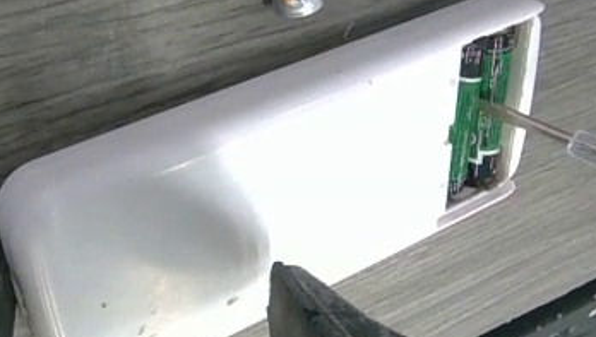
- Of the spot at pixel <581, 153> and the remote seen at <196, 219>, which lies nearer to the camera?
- the remote seen at <196, 219>
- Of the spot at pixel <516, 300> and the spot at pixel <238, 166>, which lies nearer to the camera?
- the spot at pixel <238, 166>
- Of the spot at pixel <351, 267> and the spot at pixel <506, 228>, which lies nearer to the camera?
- the spot at pixel <351, 267>
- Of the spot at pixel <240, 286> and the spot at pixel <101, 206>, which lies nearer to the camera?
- the spot at pixel <101, 206>
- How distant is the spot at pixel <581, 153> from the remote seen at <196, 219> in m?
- 0.092 metres
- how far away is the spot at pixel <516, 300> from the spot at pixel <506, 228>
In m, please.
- 0.038 metres
